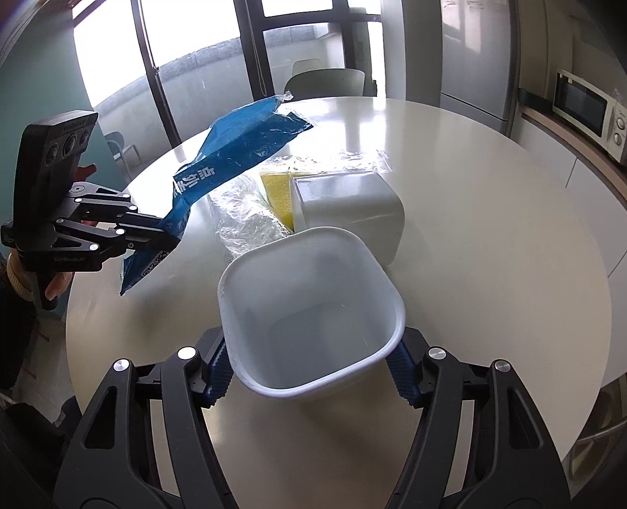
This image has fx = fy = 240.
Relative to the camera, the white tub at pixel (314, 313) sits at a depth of 0.125 m.
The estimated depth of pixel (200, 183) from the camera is 0.153 m.
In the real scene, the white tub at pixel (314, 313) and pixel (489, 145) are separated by 0.413 m, point to point.
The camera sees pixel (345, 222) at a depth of 0.120 m.
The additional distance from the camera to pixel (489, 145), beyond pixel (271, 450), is 0.215 m.
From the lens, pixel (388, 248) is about 0.134 m away.
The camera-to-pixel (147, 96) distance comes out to 2.142 m.
